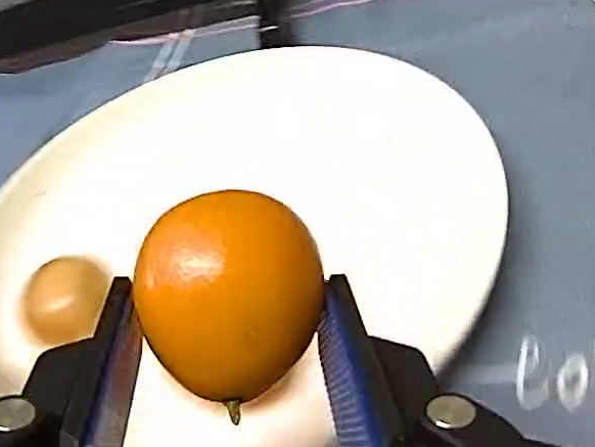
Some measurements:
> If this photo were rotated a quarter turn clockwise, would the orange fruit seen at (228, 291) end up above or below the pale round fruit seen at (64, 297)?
below
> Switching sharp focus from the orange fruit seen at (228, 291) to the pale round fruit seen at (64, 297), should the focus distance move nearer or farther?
farther
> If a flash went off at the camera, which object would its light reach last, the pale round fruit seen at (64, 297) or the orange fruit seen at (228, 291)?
the pale round fruit
